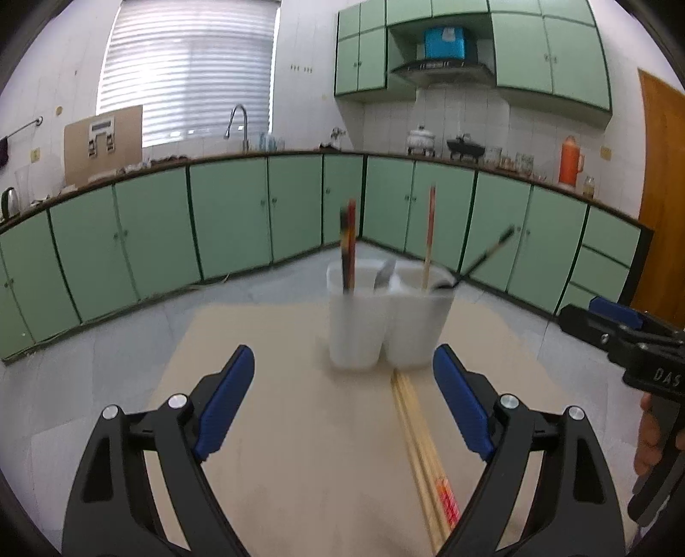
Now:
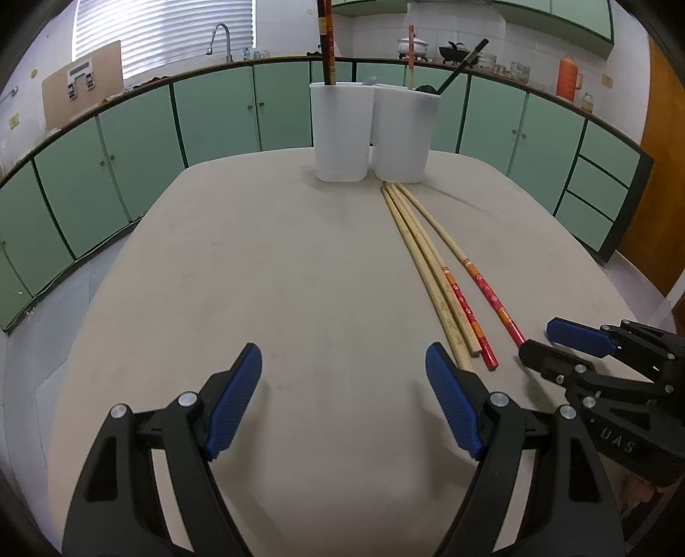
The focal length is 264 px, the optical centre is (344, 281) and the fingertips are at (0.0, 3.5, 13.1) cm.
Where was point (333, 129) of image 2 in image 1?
[349, 331]
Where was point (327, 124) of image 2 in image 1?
[344, 324]
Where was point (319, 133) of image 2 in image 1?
[336, 329]
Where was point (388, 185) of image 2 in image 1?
[399, 378]
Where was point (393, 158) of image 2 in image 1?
[405, 350]
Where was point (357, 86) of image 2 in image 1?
[374, 296]
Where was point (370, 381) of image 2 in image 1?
out of view
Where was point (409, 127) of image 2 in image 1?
[421, 325]
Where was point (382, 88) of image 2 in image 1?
[398, 295]
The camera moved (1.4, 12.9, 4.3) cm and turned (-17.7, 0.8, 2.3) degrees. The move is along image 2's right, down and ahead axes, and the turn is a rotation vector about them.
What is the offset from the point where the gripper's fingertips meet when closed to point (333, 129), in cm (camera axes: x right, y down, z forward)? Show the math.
Same point in image 1: (349, 331)
Lens distortion: too large to triangulate
Estimated depth ≈ 25.4 cm
Right of the camera ≈ -1.2 cm
Down from the camera ≈ -16.6 cm
Offset = (right, down, depth) - fingertips = (-1.2, -16.6, 25.4) - (0.0, 3.5, 13.1) = (-1.2, -20.1, 12.3) cm
Between the fingers? no
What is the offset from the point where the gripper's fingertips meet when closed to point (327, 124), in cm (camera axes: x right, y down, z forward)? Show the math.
Same point in image 1: (344, 324)
Lens distortion: too large to triangulate
Estimated depth ≈ 25.0 cm
Right of the camera ≈ -1.9 cm
Down from the camera ≈ -17.0 cm
Offset = (right, down, depth) - fingertips = (-1.9, -17.0, 25.0) - (0.0, 3.5, 13.1) = (-1.9, -20.5, 11.9) cm
Between the fingers? no
